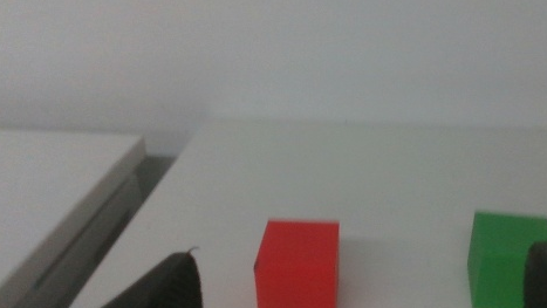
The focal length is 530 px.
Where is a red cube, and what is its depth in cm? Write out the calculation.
Pixel: (296, 273)
Endpoints: (254, 271), (337, 273)
Apparent span = sqrt((337 - 254)**2 + (273 - 271)**2) = 83 px
Real span ~ 5.4 cm
Depth = focal length * real span / apparent span = 530 * 5.4 / 83 = 34.5 cm
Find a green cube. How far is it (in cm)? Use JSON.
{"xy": [509, 261], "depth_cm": 36.5}
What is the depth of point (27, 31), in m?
0.639
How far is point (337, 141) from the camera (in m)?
0.626
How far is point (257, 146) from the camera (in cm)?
61.1
